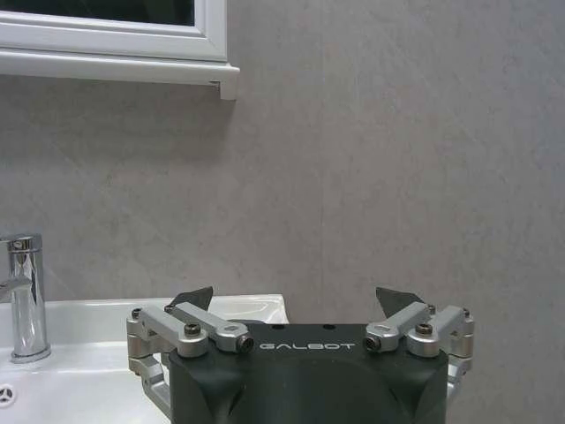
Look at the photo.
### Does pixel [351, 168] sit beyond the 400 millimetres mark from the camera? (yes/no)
Yes.

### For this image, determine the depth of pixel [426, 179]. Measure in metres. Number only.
0.706

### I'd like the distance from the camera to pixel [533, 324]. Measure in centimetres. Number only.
74.8

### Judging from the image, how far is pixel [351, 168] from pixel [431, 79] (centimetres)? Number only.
24.9

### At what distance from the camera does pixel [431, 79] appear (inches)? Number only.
27.5

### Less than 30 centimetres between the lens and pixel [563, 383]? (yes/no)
No.

